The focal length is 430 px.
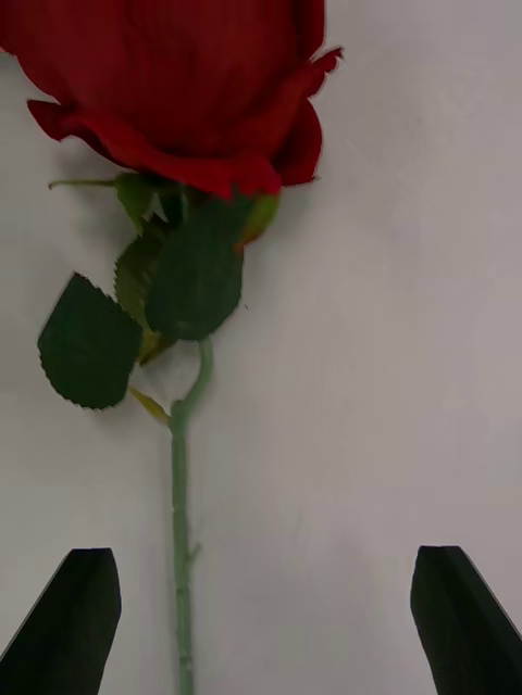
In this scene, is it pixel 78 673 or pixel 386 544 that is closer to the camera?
pixel 78 673

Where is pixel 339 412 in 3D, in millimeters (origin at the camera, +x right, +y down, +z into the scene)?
(31, 23, 158)

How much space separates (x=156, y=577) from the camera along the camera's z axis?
0.567 feet

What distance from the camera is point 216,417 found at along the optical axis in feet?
0.527

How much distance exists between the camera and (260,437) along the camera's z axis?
0.161m

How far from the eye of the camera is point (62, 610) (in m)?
0.083

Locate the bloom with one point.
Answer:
(175, 76)

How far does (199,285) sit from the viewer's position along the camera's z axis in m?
0.124

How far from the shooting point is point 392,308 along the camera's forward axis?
15.1 cm

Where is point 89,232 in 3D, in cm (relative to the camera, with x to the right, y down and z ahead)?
(-5.9, -4.2, 15.3)

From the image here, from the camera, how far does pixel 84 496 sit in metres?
0.169

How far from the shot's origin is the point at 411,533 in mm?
164

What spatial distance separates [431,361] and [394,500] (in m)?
0.055

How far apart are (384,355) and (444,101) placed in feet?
0.286

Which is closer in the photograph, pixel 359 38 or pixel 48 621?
pixel 48 621

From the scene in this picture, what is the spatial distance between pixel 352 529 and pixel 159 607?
0.086 m

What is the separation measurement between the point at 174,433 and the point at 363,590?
0.321 feet

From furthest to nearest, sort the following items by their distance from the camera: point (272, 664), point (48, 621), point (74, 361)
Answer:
point (272, 664) > point (74, 361) > point (48, 621)
